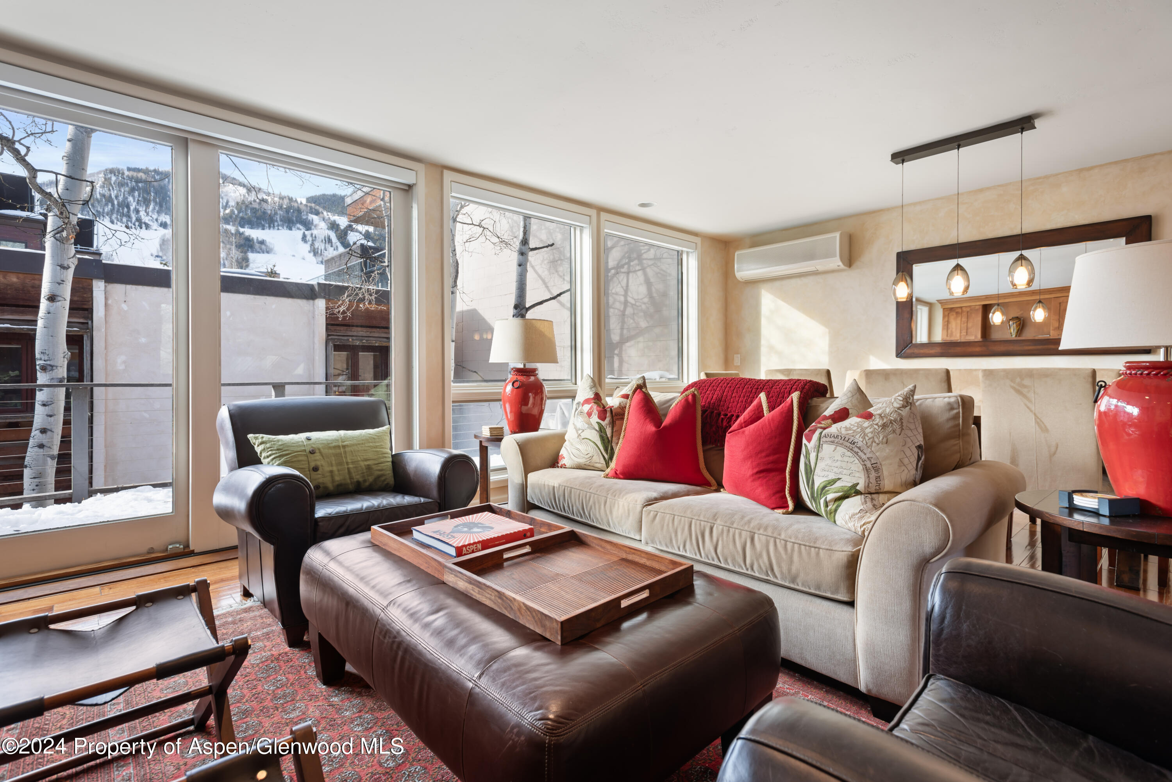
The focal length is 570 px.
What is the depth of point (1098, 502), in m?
1.451
